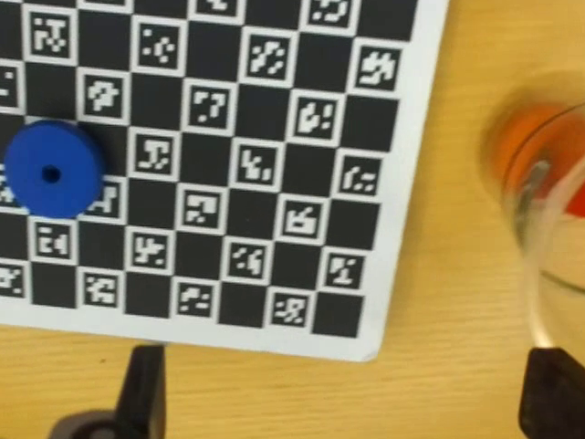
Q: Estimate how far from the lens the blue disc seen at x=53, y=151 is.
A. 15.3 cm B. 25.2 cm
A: B
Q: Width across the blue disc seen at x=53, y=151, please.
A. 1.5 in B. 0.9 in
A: A
